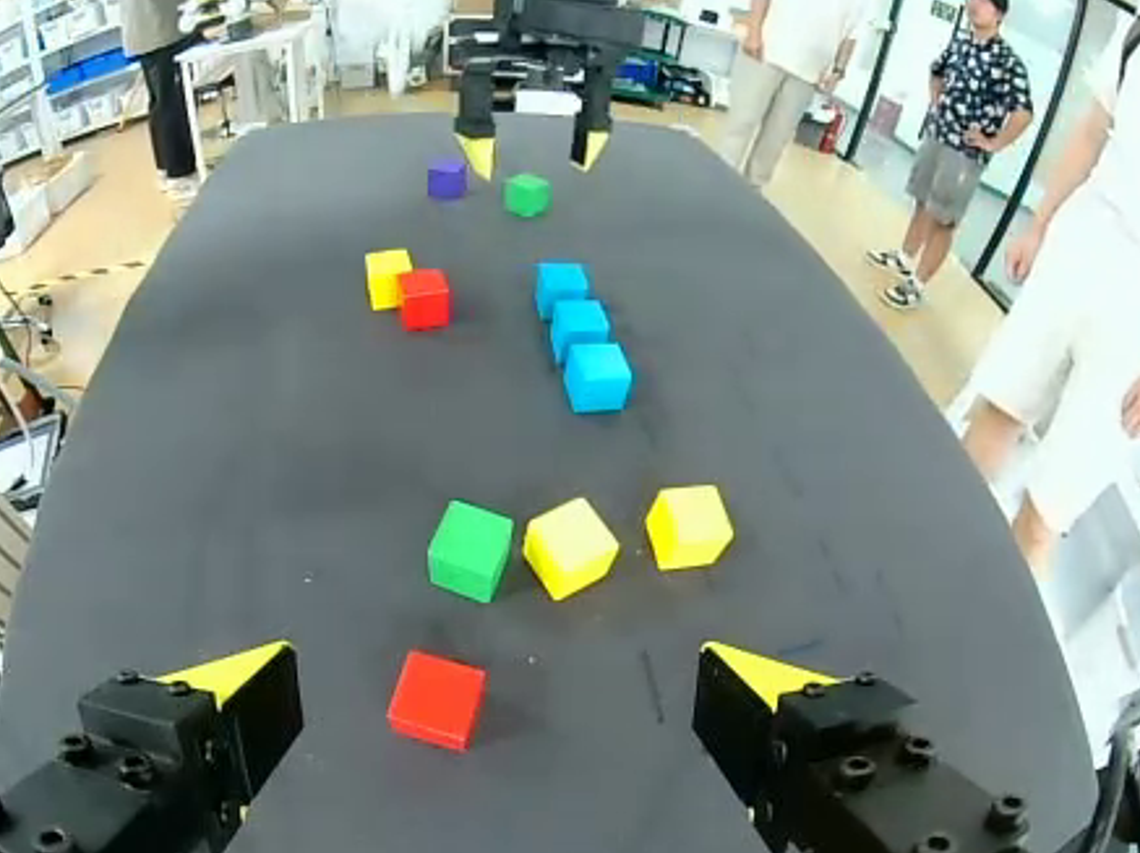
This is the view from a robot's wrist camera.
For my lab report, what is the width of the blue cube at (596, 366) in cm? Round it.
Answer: 4 cm
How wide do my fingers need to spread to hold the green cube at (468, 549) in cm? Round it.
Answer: 3 cm
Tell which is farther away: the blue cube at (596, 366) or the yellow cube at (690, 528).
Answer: the blue cube
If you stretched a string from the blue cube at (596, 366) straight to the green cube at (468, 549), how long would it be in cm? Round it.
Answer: 14 cm
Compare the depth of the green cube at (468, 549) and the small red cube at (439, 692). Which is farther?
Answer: the green cube
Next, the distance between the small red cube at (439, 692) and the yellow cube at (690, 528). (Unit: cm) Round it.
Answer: 13 cm
